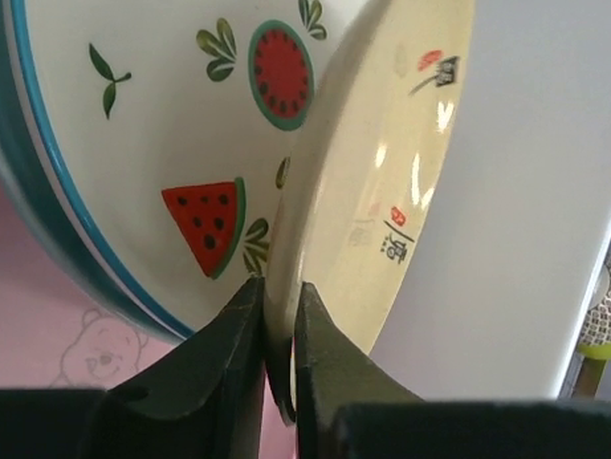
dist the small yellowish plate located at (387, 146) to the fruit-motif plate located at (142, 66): 96 mm.
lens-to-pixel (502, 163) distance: 240 mm.
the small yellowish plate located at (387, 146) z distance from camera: 198 mm.
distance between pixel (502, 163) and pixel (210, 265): 150 mm.
